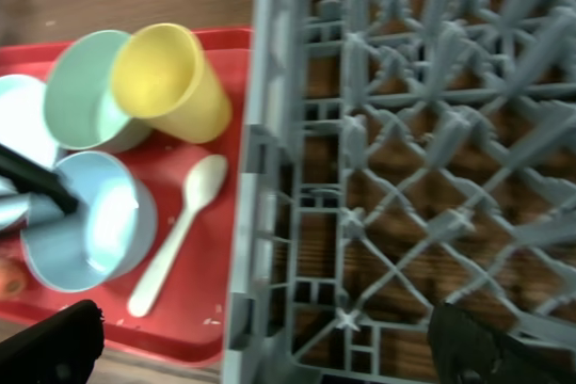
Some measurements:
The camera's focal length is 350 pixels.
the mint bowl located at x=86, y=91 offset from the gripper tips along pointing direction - 29.5cm.
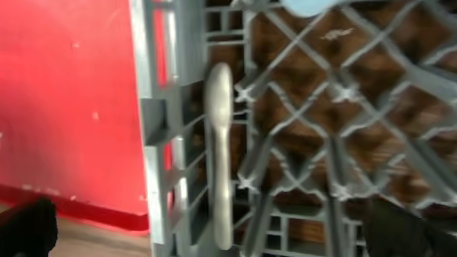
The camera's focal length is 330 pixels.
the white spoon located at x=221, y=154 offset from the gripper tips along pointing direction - 14.8cm.
